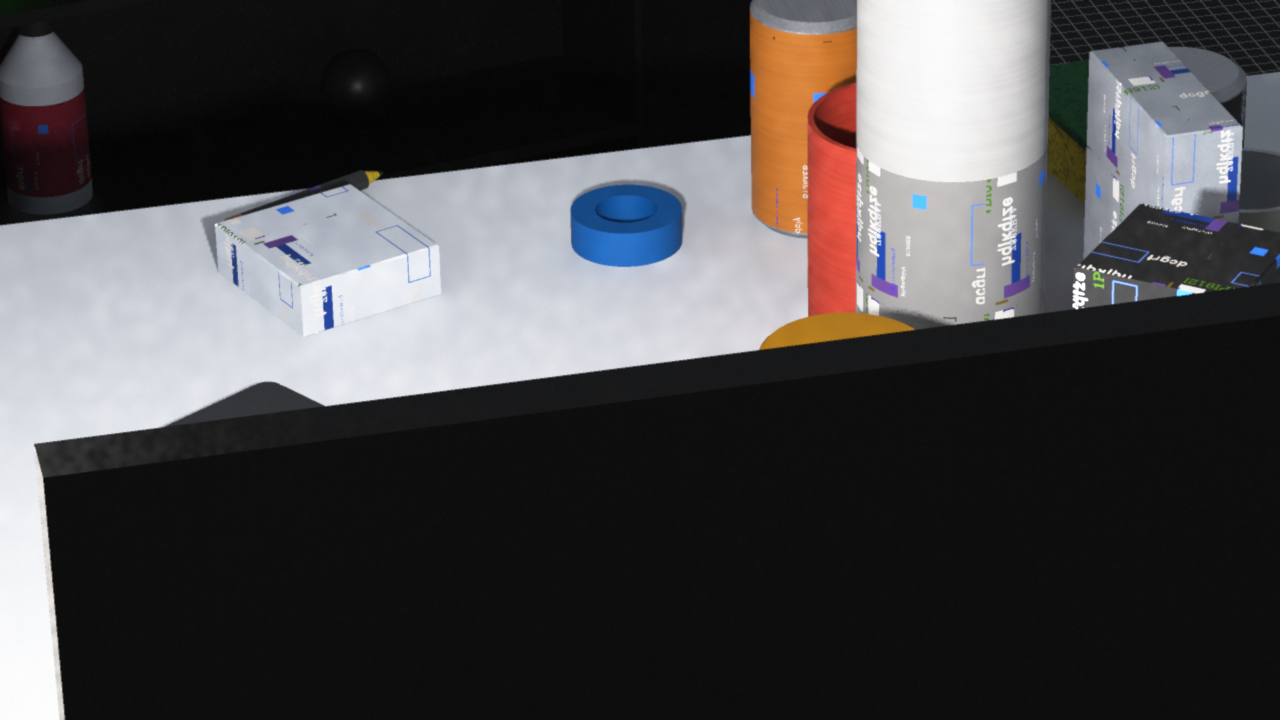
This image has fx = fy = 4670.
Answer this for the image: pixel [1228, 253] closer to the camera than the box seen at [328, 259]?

yes

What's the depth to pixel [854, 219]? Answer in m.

around 2.26 metres

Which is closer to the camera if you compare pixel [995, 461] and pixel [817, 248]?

pixel [995, 461]

